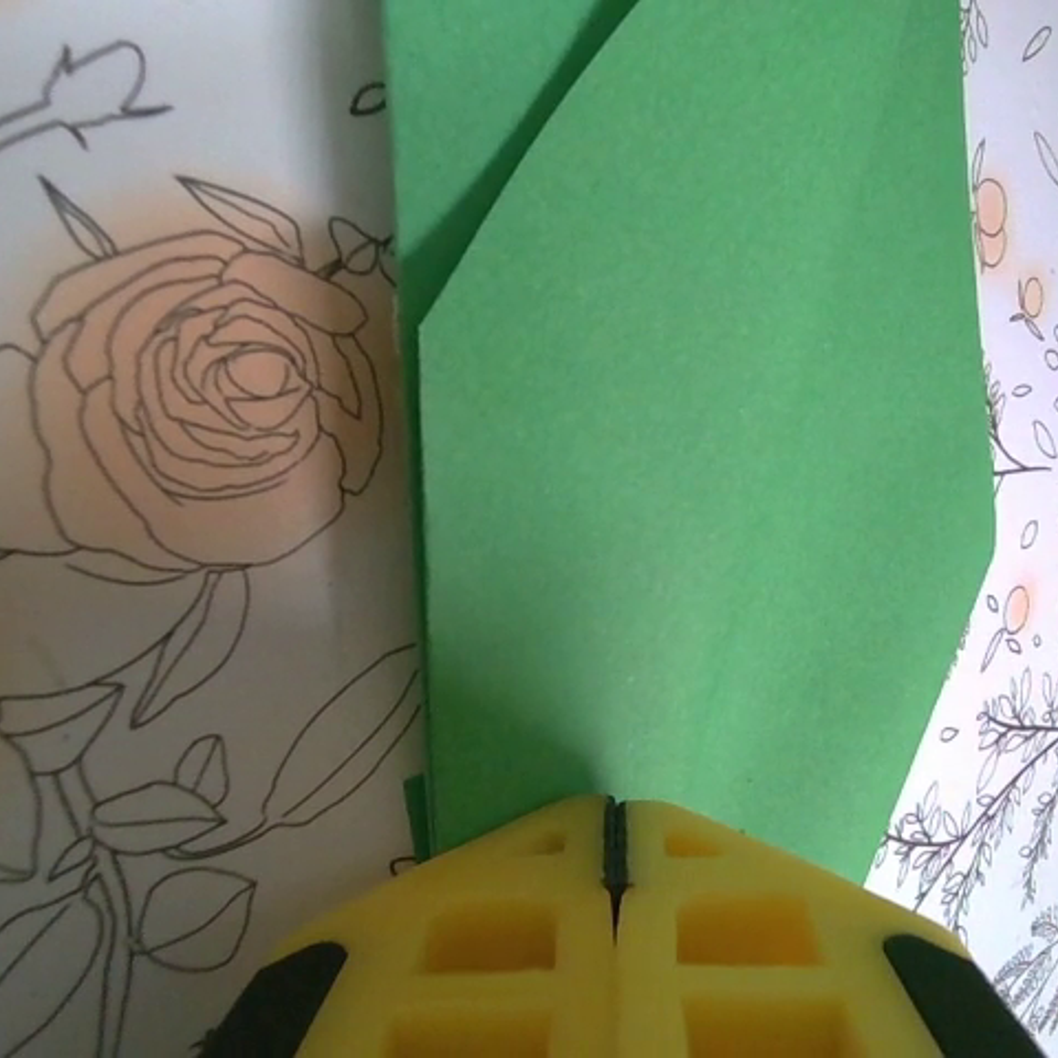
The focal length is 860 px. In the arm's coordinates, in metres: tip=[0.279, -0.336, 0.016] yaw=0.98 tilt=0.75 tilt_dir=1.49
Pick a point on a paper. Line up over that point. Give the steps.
Paper: pixel (155, 688)
Spot straight below the gripper: (594, 834)
Offset right in the image ≈ -0.043 m
Offset up in the image ≈ 0.026 m
Image right, in the arm's axes = (cos(yaw), sin(yaw)) = (cos(0.98), sin(0.98)) = (0.557, 0.830)
Image up, in the arm's axes = (-sin(yaw), cos(yaw)) = (-0.830, 0.557)
Move = offset right · image right + offset up · image up = -0.043 · (0.557, 0.830) + 0.026 · (-0.830, 0.557) = (-0.046, -0.021) m
Target = tip + move = (0.279, -0.336) + (-0.046, -0.021) = (0.233, -0.357) m
Distance to move = √((-0.046)² + (-0.021)²) = 0.051 m
Lined up before moving (within 0.02 m)? 0.051 ≥ 0.02, so no
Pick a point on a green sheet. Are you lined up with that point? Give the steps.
Green sheet: pixel (708, 519)
Spot straight below the gripper: (594, 834)
Offset right in the image ≈ 0.013 m
Offset up in the image ≈ 0.035 m
Image right, in the arm's axes = (cos(yaw), sin(yaw)) = (cos(0.98), sin(0.98)) = (0.557, 0.830)
Image up, in the arm's axes = (-sin(yaw), cos(yaw)) = (-0.830, 0.557)
Move = offset right · image right + offset up · image up = 0.013 · (0.557, 0.830) + 0.035 · (-0.830, 0.557) = (-0.022, 0.030) m
Target = tip + move = (0.279, -0.336) + (-0.022, 0.030) = (0.257, -0.306) m
Distance to move = √((-0.022)² + 0.030²) = 0.037 m
Lined up (within 0.02 m)? 0.037 ≥ 0.02, so no
